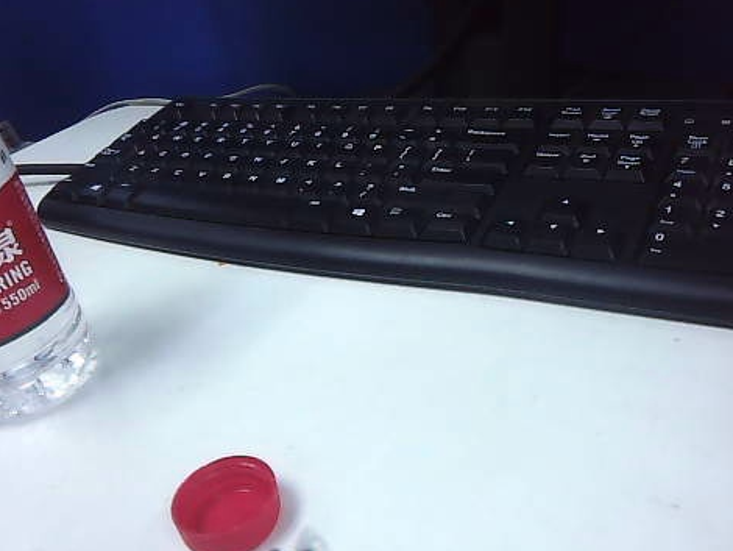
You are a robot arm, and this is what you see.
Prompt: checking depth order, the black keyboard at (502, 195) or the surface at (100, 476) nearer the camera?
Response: The surface at (100, 476).

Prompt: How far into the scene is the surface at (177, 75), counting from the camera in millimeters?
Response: 674 mm.

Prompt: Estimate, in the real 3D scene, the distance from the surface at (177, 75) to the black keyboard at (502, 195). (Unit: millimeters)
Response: 444 mm.

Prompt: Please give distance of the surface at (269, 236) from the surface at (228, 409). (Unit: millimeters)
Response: 114 mm.

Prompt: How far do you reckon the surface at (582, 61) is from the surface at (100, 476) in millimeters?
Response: 412 mm.

